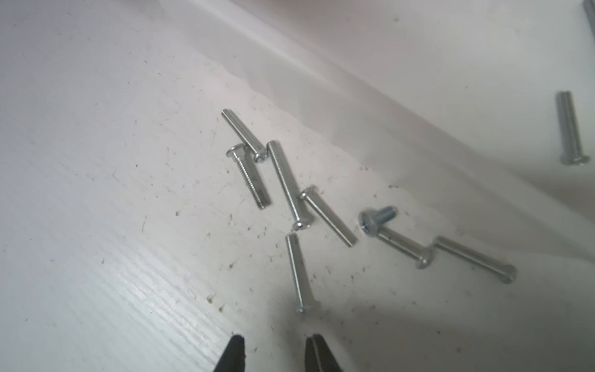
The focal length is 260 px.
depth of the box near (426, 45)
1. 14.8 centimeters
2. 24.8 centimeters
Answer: 1. 14.8 centimeters
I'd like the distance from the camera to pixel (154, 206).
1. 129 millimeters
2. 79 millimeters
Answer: 1. 129 millimeters
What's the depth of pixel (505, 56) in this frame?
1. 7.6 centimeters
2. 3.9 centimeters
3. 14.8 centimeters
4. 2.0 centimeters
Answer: 3. 14.8 centimeters
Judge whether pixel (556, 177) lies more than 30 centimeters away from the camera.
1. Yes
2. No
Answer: 2. No
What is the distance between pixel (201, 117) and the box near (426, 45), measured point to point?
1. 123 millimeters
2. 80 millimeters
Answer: 1. 123 millimeters
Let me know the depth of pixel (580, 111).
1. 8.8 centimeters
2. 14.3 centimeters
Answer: 2. 14.3 centimeters
